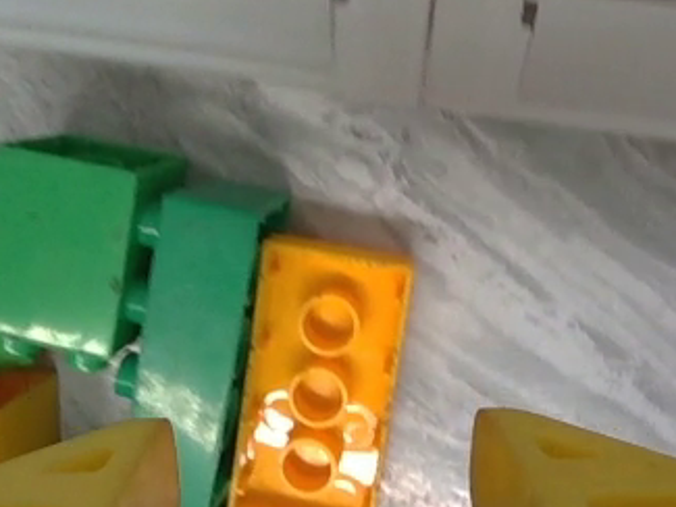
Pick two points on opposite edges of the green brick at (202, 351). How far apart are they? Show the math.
Actual span ≈ 2.0 cm
Edge pixels: (139, 337), (243, 360)
Span in pixels = sqrt((243 - 139)^2 + (360 - 337)^2) = 107 px
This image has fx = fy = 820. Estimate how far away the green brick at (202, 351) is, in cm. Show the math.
Distance from the camera = focal length * actual span / span in pixels = 820 * 2.0 / 107 = 15.3 cm
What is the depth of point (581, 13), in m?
0.123
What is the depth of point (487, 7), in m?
0.122
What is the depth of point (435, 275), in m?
0.178
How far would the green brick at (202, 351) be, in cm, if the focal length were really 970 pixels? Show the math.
Distance from the camera = focal length * actual span / span in pixels = 970 * 2.0 / 107 = 18.1 cm
